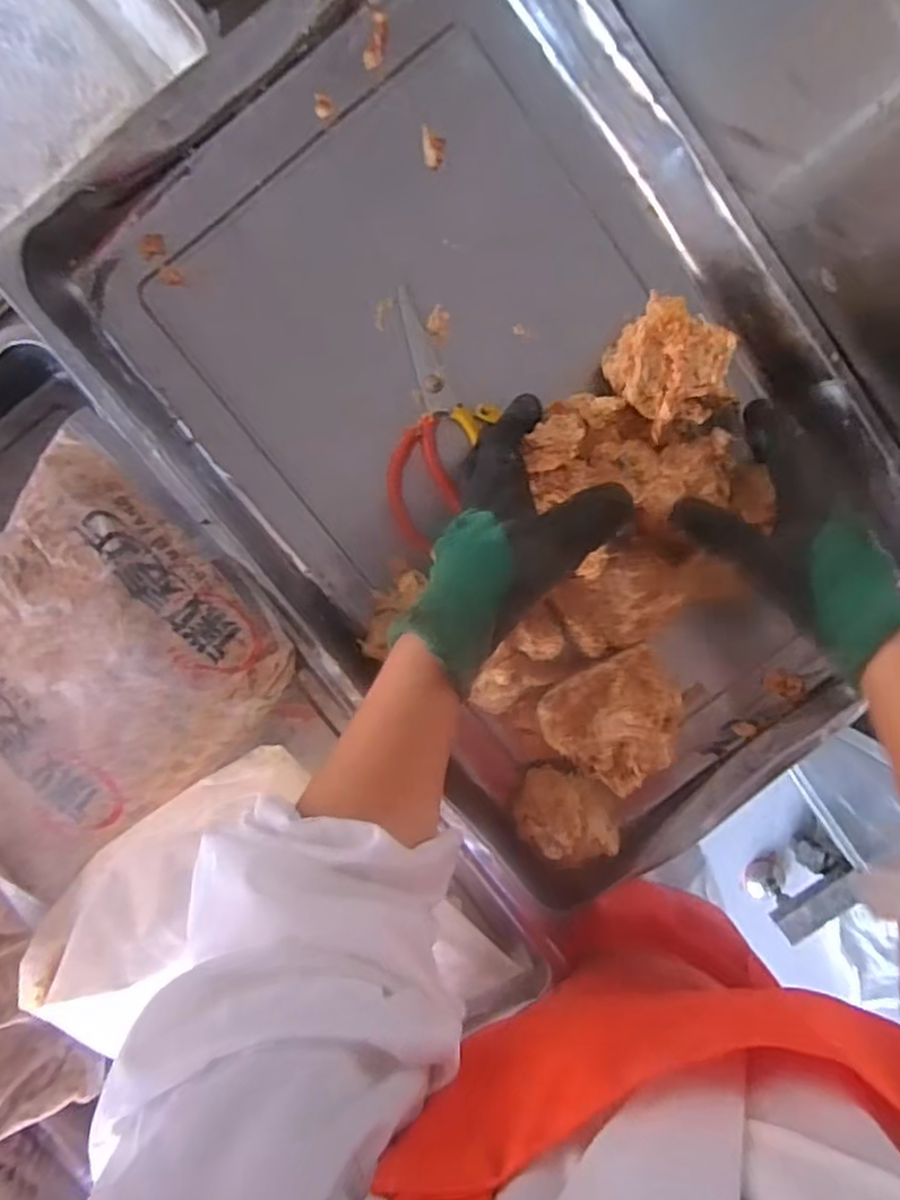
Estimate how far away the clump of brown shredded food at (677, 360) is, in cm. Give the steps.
Endpoints: (736, 336), (650, 434)
Real size: about 8.5 cm
Size in pixels = sqrt((736 - 650)^2 + (434 - 336)^2) = 130 px
Focal length: about 700 px
Depth = focal length * real size / size in pixels = 700 * 8.5 / 130 = 45.8 cm
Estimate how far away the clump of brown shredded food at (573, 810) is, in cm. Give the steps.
Endpoints: (513, 816), (619, 816)
Real size: about 7.6 cm
Size in pixels = 619 - 513 = 106 px
Depth = focal length * real size / size in pixels = 700 * 7.6 / 106 = 50.2 cm
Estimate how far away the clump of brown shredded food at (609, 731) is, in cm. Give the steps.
Endpoints: (554, 753), (669, 676)
Real size: about 9.7 cm
Size in pixels = sqrt((669 - 554)^2 + (753 - 676)^2) = 138 px
Depth = focal length * real size / size in pixels = 700 * 9.7 / 138 = 49.2 cm
